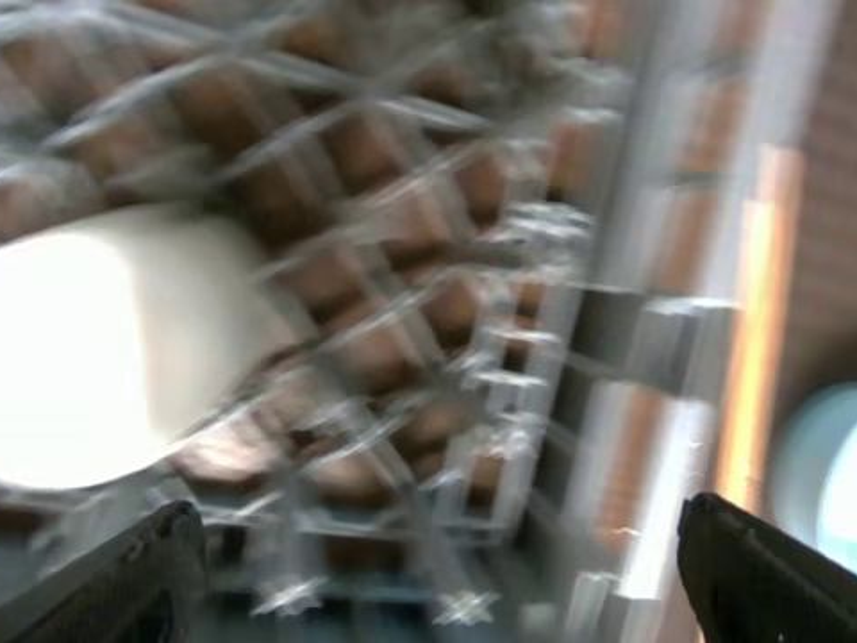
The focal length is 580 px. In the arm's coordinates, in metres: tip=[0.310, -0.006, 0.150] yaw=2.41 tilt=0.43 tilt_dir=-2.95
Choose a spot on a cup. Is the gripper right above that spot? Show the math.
Cup: pixel (74, 358)
Spot straight below the gripper: (335, 362)
Offset right in the image ≈ -0.067 m
Offset up in the image ≈ 0.022 m
Image right, in the arm's axes = (cos(yaw), sin(yaw)) = (cos(2.41), sin(2.41)) = (-0.744, 0.668)
Image up, in the arm's axes = (-sin(yaw), cos(yaw)) = (-0.668, -0.744)
Move = offset right × image right + offset up × image up = -0.067 × (-0.744, 0.668) + 0.022 × (-0.668, -0.744) = (0.035, -0.061) m
Target = tip + move = (0.310, -0.006) + (0.035, -0.061) = (0.345, -0.067) m
Distance to move = √(0.035² + (-0.061)²) = 0.070 m
Lined up (within 0.02 m)? 0.070 ≥ 0.02, so no
